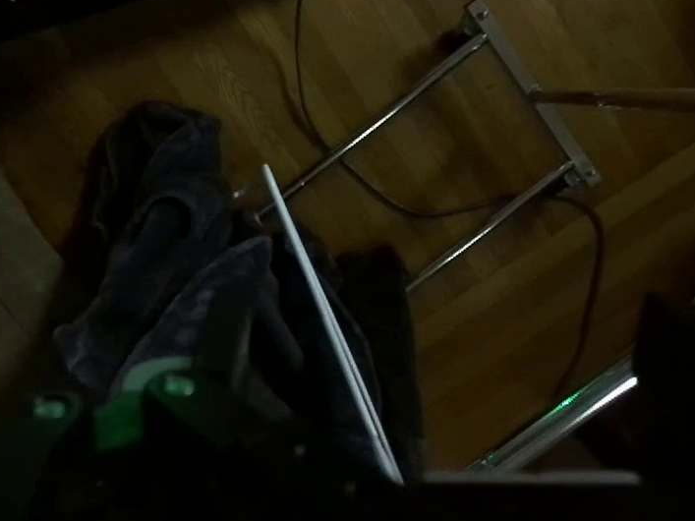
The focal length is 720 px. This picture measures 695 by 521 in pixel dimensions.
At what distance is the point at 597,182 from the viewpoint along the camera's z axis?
1239 mm

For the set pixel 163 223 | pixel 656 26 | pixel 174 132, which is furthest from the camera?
pixel 656 26

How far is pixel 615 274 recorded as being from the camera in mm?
1422

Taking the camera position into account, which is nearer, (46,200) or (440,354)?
(46,200)

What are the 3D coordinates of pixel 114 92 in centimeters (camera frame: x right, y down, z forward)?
(-40.1, -28.9, 121.3)

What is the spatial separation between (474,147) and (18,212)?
0.80 m

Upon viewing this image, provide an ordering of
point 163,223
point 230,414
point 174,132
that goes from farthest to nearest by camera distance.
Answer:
point 174,132, point 163,223, point 230,414

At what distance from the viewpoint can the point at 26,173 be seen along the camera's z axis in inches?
48.08

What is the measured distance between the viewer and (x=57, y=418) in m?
0.10

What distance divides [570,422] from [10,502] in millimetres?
471

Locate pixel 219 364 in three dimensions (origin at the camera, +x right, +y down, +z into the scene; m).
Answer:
(-0.022, 0.018, 0.124)

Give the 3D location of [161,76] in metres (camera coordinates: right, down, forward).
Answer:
(-0.320, -0.318, 1.218)

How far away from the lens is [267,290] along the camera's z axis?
996 mm

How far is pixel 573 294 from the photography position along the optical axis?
142.1cm

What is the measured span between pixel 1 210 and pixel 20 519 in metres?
1.11

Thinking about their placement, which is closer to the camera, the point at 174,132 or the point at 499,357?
the point at 174,132

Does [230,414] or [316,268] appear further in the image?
[316,268]

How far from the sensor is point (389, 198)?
4.337 ft

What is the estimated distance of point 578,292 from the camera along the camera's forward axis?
142.2cm

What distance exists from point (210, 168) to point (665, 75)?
84.5 centimetres

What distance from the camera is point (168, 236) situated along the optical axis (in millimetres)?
895

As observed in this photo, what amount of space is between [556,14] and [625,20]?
13.0 cm

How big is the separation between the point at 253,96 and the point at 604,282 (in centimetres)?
75.5
